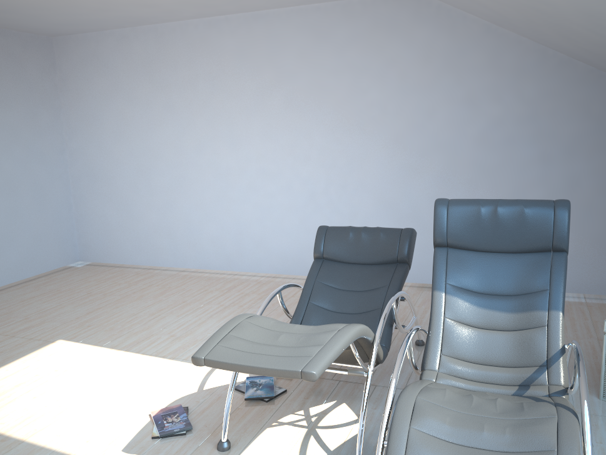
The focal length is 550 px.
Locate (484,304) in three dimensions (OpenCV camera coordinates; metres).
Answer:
(0.99, 0.42, 3.01)

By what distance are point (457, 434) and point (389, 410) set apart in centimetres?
30

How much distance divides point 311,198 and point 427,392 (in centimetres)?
383

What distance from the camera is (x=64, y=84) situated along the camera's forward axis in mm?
7064

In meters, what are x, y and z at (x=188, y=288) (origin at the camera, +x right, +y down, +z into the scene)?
(-1.27, 0.67, 6.15)

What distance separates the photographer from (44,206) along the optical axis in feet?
22.7

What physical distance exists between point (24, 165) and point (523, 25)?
5.62 m

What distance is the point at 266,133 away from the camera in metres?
6.15

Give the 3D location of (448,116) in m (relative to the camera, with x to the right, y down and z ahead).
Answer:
(1.42, -1.08, 5.40)

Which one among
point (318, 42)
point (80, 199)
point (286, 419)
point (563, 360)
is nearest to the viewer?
point (563, 360)

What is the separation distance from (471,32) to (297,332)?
3710mm

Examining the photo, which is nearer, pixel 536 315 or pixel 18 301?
pixel 536 315

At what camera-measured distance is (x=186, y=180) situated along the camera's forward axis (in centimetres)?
665

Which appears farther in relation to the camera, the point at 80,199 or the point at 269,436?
the point at 80,199

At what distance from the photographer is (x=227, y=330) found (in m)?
2.80

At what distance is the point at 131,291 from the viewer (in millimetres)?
6100

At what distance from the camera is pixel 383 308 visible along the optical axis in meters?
3.61

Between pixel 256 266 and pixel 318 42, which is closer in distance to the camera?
pixel 318 42

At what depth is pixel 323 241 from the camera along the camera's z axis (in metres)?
4.15

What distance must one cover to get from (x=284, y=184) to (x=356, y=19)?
6.14 feet

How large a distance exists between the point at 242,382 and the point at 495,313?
1.77m

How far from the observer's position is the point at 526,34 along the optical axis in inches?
189

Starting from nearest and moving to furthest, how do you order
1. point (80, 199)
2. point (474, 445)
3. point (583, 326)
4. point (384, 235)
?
1. point (474, 445)
2. point (384, 235)
3. point (583, 326)
4. point (80, 199)
